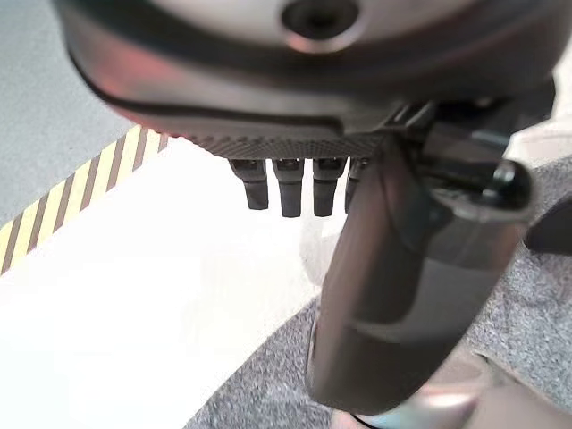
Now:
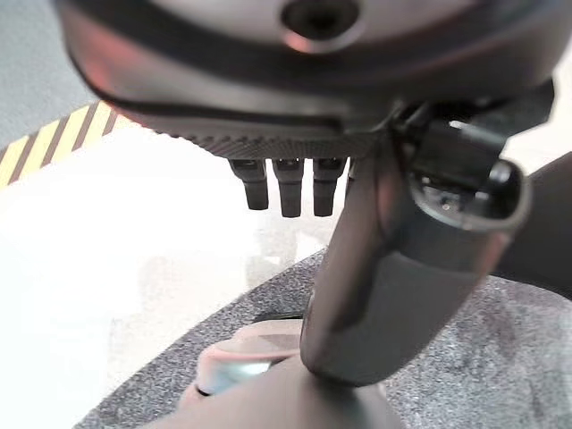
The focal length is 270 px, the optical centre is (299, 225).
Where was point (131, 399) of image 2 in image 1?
[224, 407]
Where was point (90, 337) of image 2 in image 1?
[177, 348]
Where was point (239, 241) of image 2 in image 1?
[303, 245]
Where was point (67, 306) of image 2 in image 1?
[152, 320]
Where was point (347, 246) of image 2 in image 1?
on the gripper
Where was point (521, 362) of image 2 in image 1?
out of view
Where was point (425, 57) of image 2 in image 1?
on the gripper
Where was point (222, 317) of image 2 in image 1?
[297, 322]
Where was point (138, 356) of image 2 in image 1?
[222, 364]
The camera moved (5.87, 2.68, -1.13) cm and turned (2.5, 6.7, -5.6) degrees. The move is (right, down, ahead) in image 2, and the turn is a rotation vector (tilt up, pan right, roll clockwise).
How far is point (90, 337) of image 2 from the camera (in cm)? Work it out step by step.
Same point in image 1: (177, 348)
Lens distortion: small
With the camera's turn undone = (177, 348) rotated by (-2.5, -6.7, 5.6) degrees = (120, 356)
Disparity in x = 120 - 90 = 30 px
Pixels from centre = 120 - 299 = -179 px
Depth = (focal length * move right - pixels from centre * move ahead) / disparity = (270 * 5.87 - (-179) * (-1.13)) / 30 = (1584.9 - 202.27) / 30 = 1382.63 / 30 = 46.1 cm
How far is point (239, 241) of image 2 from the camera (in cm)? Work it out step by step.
Same point in image 1: (303, 245)
Lens distortion: small
With the camera's turn undone = (303, 245) rotated by (-2.5, -6.7, 5.6) degrees = (269, 256)
Disparity in x = 269 - 239 = 30 px
Pixels from centre = 269 - 299 = -30 px
Depth = (focal length * move right - pixels from centre * move ahead) / disparity = (270 * 5.87 - (-30) * (-1.13)) / 30 = (1584.9 - 33.9) / 30 = 1551 / 30 = 51.7 cm
